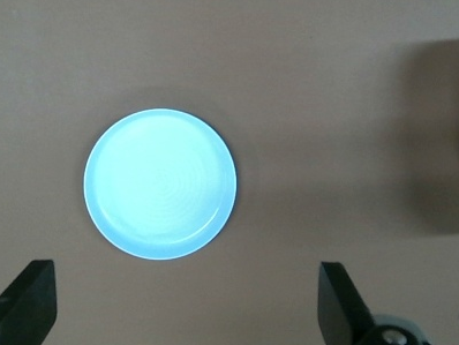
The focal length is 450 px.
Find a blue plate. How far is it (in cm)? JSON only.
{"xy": [160, 175], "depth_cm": 55.9}
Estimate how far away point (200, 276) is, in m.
0.57
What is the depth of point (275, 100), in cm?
57.1
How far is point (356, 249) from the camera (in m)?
0.58
